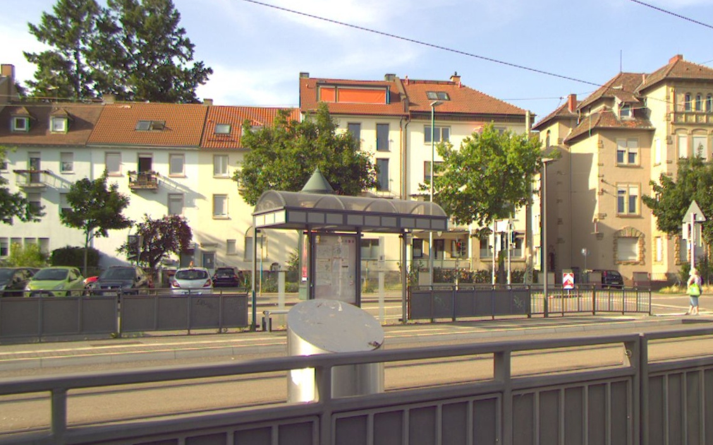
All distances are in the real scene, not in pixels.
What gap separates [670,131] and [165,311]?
4674 centimetres

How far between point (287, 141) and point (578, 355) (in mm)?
30536

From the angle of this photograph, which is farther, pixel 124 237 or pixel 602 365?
pixel 124 237

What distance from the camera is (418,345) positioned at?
11.7 m

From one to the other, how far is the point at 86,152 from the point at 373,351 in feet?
135

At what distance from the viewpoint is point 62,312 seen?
1208 cm

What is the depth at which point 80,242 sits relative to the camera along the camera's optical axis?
4247 cm

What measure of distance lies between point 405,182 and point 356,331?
36679 mm

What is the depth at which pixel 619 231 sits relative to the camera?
165 feet

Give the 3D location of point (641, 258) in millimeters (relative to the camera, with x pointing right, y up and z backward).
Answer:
(23111, -2814, -50335)

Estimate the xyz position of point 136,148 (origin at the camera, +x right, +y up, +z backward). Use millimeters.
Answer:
(-16407, 5305, -46520)

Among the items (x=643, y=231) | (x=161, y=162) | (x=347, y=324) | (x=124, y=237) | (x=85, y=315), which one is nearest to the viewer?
(x=85, y=315)

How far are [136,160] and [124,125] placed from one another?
3.87 meters

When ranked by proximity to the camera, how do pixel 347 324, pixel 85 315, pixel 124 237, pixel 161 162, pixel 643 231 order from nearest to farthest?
pixel 85 315
pixel 347 324
pixel 124 237
pixel 161 162
pixel 643 231

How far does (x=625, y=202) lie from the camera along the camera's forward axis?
55.0m

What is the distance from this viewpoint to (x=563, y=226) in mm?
55023

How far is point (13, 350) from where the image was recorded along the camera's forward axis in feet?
31.1

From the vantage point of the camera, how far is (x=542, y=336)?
1318 cm

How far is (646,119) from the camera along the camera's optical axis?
5095cm

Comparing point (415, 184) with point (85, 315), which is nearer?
point (85, 315)

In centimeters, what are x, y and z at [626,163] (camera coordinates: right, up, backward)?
(2189, 459, -5069)

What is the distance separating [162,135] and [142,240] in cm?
985

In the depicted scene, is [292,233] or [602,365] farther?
[292,233]
